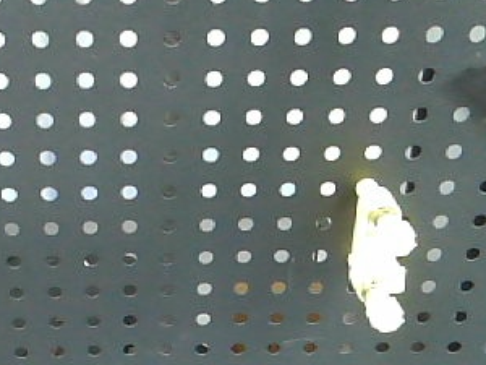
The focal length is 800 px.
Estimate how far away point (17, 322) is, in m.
0.34
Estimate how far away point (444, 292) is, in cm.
34.2
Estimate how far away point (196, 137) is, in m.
0.31
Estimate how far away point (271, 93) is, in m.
0.30
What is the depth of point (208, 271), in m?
0.33
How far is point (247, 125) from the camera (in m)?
0.30
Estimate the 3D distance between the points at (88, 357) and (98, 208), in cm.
7.5
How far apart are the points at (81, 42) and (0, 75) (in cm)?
3.2
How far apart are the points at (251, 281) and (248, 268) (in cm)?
0.6
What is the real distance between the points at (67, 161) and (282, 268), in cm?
10.1
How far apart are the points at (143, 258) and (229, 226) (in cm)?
3.8
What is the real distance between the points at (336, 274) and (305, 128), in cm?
6.9
